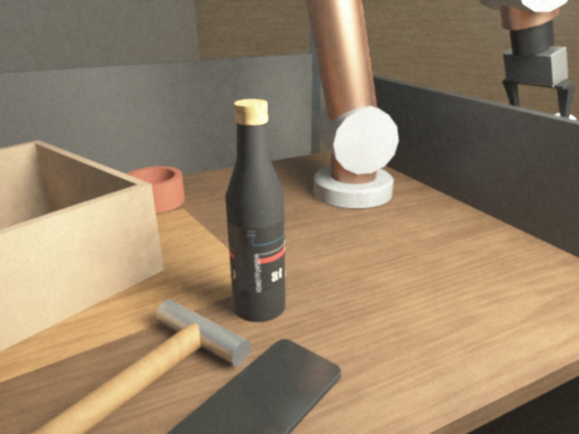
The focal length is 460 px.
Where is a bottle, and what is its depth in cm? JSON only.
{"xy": [255, 221], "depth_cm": 44.5}
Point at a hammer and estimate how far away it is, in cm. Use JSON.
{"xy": [151, 368], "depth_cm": 40.7}
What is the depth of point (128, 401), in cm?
40.1
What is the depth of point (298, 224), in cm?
71.3
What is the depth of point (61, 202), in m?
0.714
